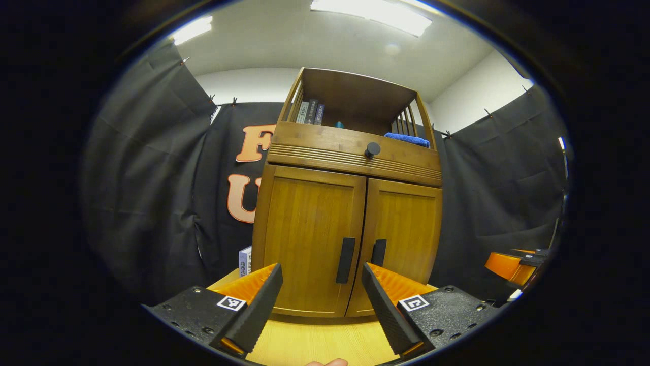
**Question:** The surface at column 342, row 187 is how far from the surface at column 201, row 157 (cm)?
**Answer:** About 94.4 centimeters

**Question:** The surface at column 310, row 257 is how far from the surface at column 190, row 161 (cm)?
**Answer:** About 93.8 centimeters

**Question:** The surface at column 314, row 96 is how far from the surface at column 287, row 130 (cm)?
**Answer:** About 48.0 centimeters

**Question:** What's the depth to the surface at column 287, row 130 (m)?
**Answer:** About 0.441 meters

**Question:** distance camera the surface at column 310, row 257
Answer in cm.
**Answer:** About 36.8 centimeters

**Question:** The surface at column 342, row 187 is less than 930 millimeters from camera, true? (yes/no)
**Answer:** Yes

